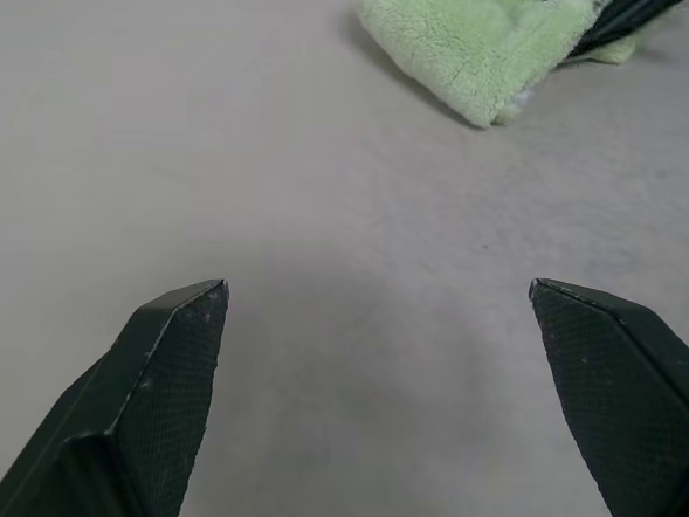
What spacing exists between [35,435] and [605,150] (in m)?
0.228

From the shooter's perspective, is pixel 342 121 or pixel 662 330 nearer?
pixel 662 330

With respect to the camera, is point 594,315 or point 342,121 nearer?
point 594,315

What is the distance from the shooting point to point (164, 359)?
0.225 feet

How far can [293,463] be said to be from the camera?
129 millimetres

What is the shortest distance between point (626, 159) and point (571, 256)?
0.064m

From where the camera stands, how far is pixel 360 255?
17.1 centimetres

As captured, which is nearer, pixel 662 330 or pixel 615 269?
pixel 662 330

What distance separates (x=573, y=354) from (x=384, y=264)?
0.089 m

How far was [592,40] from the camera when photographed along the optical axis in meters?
0.210

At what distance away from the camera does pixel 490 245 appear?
0.178m

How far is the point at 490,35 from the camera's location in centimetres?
19.3

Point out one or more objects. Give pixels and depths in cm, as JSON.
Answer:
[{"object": "towel", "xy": [476, 34], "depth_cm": 19.3}]

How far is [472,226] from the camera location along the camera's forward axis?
182 millimetres

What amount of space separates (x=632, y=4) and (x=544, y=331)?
186 mm

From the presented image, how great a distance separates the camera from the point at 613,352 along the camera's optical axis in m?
0.073

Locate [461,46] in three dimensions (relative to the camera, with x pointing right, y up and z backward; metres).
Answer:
(0.049, 0.089, -0.193)

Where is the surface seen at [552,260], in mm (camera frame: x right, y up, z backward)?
(79, -1, -176)
